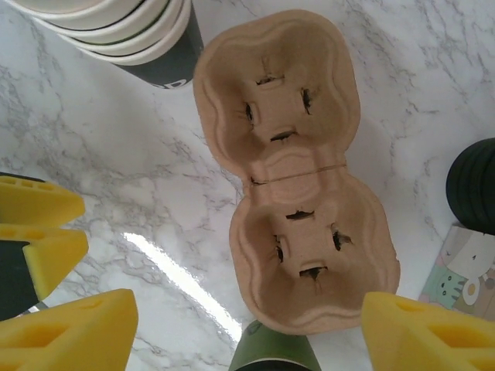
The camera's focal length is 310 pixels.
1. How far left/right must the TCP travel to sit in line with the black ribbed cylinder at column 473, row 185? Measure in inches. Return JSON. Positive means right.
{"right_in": 7.0}
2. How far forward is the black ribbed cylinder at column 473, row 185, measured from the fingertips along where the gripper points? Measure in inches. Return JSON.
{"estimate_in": 5.9}
